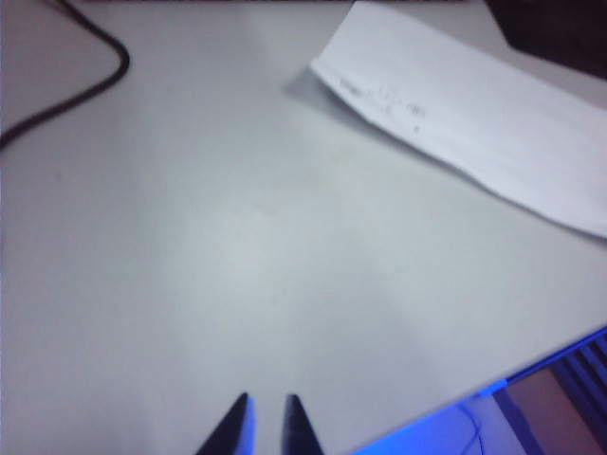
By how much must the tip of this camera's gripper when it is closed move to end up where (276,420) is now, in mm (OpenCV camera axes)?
(-4, 36, 72)

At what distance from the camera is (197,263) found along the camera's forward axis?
0.198m

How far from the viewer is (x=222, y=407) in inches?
6.47

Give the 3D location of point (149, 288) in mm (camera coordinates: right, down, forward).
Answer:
(-69, 26, 184)

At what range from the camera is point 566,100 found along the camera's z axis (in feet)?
1.392

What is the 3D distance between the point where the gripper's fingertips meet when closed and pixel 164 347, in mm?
92

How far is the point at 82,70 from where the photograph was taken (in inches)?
9.93

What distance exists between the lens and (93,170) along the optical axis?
0.213 meters

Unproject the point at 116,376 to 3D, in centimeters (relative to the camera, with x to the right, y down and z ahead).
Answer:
(-7.2, 5.5, 16.0)

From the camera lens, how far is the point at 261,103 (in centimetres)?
28.1

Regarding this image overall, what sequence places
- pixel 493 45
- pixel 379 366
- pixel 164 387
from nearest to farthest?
pixel 164 387 → pixel 379 366 → pixel 493 45

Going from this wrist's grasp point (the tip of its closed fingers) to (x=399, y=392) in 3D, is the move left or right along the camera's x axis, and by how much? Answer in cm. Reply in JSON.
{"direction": "right", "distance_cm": 4.8}

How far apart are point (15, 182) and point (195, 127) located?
95mm

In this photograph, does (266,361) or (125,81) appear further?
(125,81)

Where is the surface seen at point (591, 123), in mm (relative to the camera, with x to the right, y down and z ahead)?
(264, -99, 408)

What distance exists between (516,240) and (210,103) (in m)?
0.210

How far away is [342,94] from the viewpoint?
0.312 metres

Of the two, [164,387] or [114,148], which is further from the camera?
[114,148]

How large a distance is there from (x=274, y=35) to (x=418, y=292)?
9.08 inches

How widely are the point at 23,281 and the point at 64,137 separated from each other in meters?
0.083

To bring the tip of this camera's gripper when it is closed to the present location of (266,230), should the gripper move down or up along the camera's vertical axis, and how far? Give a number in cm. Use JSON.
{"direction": "up", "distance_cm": 3.7}

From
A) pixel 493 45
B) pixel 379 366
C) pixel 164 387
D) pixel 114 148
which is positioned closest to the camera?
pixel 164 387

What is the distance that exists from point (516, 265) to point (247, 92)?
7.92 inches

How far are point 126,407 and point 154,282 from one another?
5.2 cm

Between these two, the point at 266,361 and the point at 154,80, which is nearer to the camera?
the point at 266,361

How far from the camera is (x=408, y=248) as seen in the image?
0.793ft

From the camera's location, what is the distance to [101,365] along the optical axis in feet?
0.529
